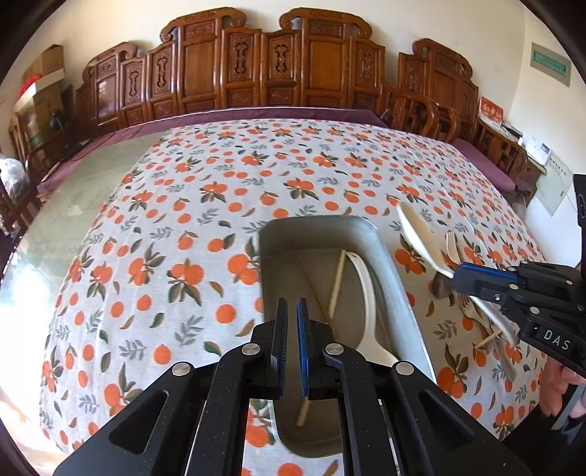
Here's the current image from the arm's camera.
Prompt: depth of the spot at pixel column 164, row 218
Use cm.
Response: around 29.9 centimeters

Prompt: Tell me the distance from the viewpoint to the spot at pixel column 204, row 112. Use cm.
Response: around 100.9 centimeters

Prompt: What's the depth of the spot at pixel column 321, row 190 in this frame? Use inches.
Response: around 13.9 inches

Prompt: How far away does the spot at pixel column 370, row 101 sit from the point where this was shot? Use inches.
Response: around 41.6 inches

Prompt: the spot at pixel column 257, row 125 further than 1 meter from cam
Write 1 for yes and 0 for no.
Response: 0

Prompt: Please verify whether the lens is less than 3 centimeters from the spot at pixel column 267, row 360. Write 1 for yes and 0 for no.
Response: 0

